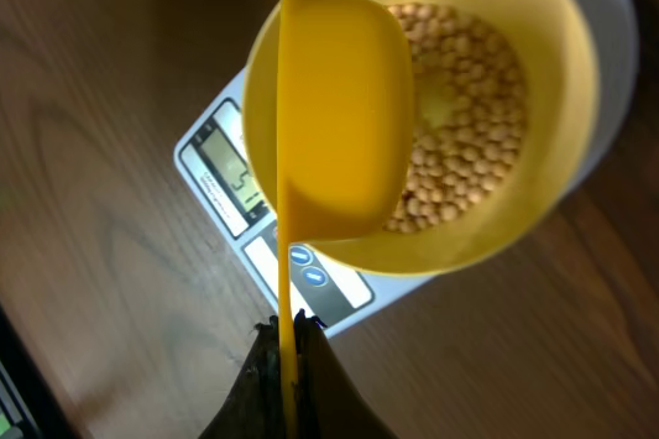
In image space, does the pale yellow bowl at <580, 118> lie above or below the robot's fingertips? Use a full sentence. The pale yellow bowl at <580, 118> appears above the robot's fingertips in the shot.
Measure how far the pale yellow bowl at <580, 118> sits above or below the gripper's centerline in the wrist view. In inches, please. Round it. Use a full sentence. Seen from the wrist camera, the pale yellow bowl at <580, 118> sits off the gripper axis vertically, at 2 inches up.
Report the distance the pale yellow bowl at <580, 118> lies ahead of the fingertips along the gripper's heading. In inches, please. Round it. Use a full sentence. The forward distance from the fingertips along the gripper's pointing direction to the pale yellow bowl at <580, 118> is 2 inches.
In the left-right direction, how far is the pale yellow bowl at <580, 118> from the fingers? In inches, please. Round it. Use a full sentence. To line the gripper up with the pale yellow bowl at <580, 118>, it needs to move 4 inches right.
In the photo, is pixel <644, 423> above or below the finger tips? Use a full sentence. Pixel <644, 423> appears below the finger tips in the photo.
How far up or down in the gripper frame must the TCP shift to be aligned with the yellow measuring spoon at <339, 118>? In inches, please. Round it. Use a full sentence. To line the gripper up with the yellow measuring spoon at <339, 118> in its own frame, it must move 2 inches up.
